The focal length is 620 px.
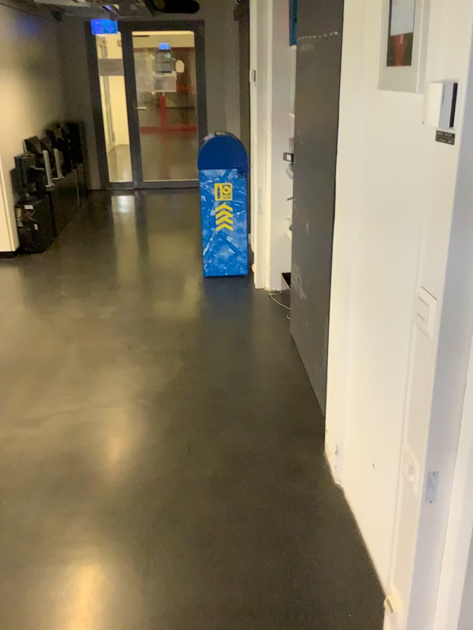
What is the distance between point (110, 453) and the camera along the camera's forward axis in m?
2.68

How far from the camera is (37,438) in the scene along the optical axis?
2782 mm

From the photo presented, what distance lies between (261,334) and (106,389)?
3.49 ft

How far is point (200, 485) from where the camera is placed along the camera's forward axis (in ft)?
8.11

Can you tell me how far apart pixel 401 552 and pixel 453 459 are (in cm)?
30

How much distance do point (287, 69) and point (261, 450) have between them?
2.56 metres

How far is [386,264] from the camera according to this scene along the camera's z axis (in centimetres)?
174

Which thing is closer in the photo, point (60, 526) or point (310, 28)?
point (60, 526)

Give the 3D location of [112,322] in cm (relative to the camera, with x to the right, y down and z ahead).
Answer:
(-80, 5, 400)

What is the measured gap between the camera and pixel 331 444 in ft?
8.31

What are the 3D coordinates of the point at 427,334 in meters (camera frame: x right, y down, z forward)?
(0.39, 0.04, 1.26)

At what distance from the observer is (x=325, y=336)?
2.70m

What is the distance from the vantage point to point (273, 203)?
174 inches

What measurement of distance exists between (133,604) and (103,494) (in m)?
0.57

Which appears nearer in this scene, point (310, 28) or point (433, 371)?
point (433, 371)

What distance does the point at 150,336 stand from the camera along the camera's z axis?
3.79m

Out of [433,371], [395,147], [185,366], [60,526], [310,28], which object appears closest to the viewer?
[433,371]

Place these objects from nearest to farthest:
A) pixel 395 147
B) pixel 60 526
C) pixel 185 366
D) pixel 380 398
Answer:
pixel 395 147 → pixel 380 398 → pixel 60 526 → pixel 185 366

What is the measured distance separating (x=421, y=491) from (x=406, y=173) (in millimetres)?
754

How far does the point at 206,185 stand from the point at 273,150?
59 centimetres

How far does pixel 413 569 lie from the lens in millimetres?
1442

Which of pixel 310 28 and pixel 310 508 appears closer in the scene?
pixel 310 508

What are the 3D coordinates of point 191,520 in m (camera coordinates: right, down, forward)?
(-0.17, 0.75, 2.29)
